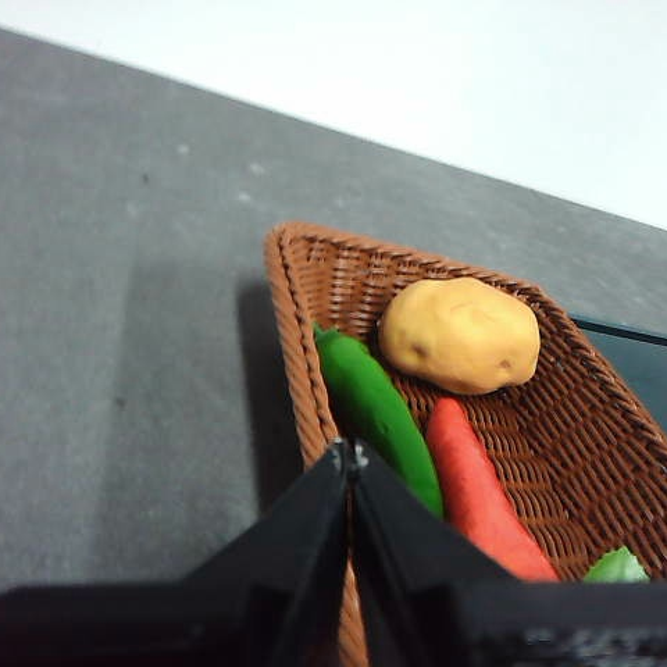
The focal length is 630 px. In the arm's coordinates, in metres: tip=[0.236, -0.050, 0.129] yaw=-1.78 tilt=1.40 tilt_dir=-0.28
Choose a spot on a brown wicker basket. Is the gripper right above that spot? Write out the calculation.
Brown wicker basket: pixel (286, 313)
Where the gripper would land: below the image
Gap right in the image ≈ -0.009 m
Gap up in the image ≈ 0.154 m
Image right, in the arm's axes = (cos(yaw), sin(yaw)) = (cos(-1.78), sin(-1.78)) = (-0.208, -0.978)
Image up, in the arm's axes = (-sin(yaw), cos(yaw)) = (0.978, -0.208)
Move = gap right × image right + gap up × image up = -0.009 × (-0.208, -0.978) + 0.154 × (0.978, -0.208) = (0.152, -0.023) m
New position = tip + move = (0.236, -0.050) + (0.152, -0.023) = (0.388, -0.073) m
Length of the move = √(0.152² + (-0.023)²) = 0.154 m
Lined up (within 0.02 m)? 0.154 ≥ 0.02, so no
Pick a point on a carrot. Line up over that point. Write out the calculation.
Carrot: pixel (478, 487)
Where the gripper would land: below the image
Gap right in the image ≈ 0.087 m
Gap up in the image ≈ 0.103 m
Image right, in the arm's axes = (cos(yaw), sin(yaw)) = (cos(-1.78), sin(-1.78)) = (-0.208, -0.978)
Image up, in the arm's axes = (-sin(yaw), cos(yaw)) = (0.978, -0.208)
Move = gap right × image right + gap up × image up = 0.087 × (-0.208, -0.978) + 0.103 × (0.978, -0.208) = (0.083, -0.107) m
New position = tip + move = (0.236, -0.050) + (0.083, -0.107) = (0.319, -0.157) m
Length of the move = √(0.083² + (-0.107)²) = 0.135 m
Lined up to begin with (within 0.02 m)? 0.135 ≥ 0.02, so no
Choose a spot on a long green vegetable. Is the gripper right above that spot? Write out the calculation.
Long green vegetable: pixel (374, 403)
Where the gripper would land: below the image
Gap right in the image ≈ 0.041 m
Gap up in the image ≈ 0.140 m
Image right, in the arm's axes = (cos(yaw), sin(yaw)) = (cos(-1.78), sin(-1.78)) = (-0.208, -0.978)
Image up, in the arm's axes = (-sin(yaw), cos(yaw)) = (0.978, -0.208)
Move = gap right × image right + gap up × image up = 0.041 × (-0.208, -0.978) + 0.140 × (0.978, -0.208) = (0.128, -0.069) m
New position = tip + move = (0.236, -0.050) + (0.128, -0.069) = (0.364, -0.119) m
Length of the move = √(0.128² + (-0.069)²) = 0.145 m
Lined up (within 0.02 m)? 0.145 ≥ 0.02, so no
